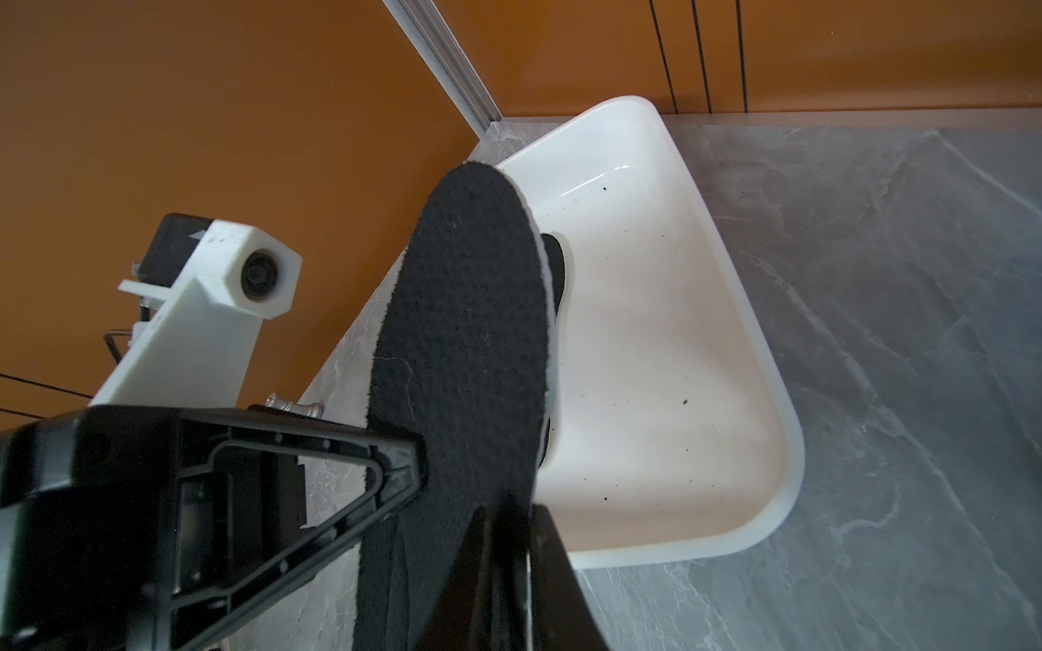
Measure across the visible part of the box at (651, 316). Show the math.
Real span: about 34.0 cm
Edges: (625, 96), (680, 560)
Span in the image = sqrt((680 - 625)^2 + (560 - 96)^2) = 467 px
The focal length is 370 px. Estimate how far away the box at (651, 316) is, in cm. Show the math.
Distance = focal length * real span / span in the image = 370 * 34.0 / 467 = 26.9 cm
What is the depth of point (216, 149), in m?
0.439
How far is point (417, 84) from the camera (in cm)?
56.4
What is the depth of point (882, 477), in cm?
19.8
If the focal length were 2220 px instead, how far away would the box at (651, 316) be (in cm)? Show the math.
Distance = focal length * real span / span in the image = 2220 * 34.0 / 467 = 161.6 cm
